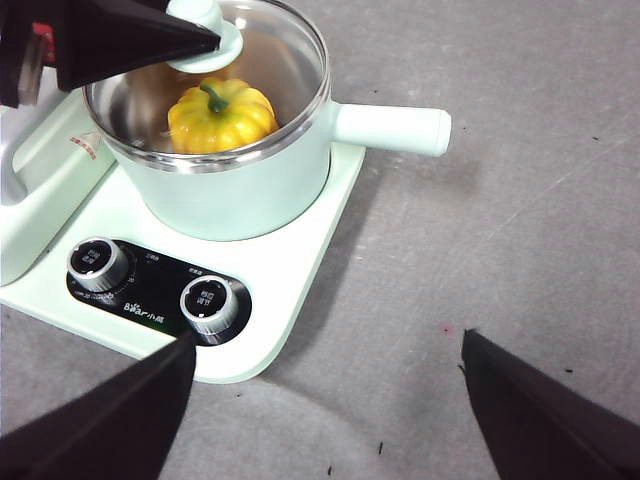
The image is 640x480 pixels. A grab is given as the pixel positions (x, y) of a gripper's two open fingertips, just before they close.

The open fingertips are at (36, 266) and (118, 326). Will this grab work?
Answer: No

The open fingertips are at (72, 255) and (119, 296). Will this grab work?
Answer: Yes

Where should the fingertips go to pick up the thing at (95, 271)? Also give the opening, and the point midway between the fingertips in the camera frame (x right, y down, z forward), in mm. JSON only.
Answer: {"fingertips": [[68, 296], [134, 243]], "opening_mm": 53, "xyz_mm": [-154, 21, 311]}

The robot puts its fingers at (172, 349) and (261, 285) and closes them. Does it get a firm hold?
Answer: Yes

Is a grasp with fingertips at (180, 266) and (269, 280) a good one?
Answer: No

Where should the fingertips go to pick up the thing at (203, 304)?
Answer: [[211, 348], [213, 272]]

